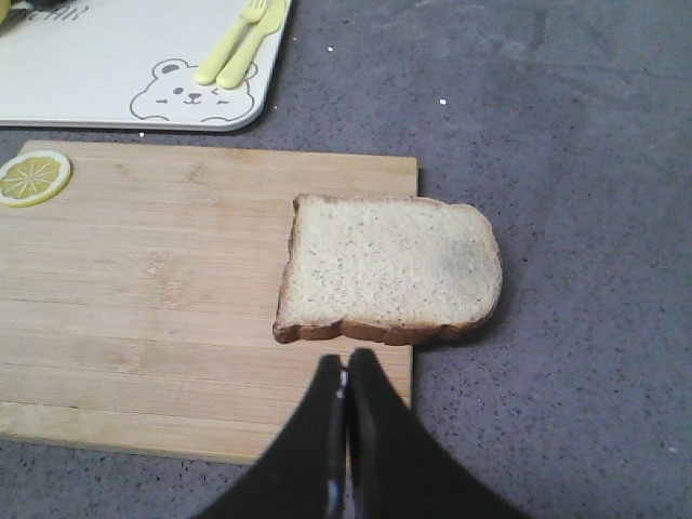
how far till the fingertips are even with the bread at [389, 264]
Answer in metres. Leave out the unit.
0.219
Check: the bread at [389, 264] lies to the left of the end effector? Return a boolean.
false
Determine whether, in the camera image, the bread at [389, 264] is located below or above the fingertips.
above
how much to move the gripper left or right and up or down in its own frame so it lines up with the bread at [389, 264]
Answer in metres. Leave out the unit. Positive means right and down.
[0.026, 0.060]
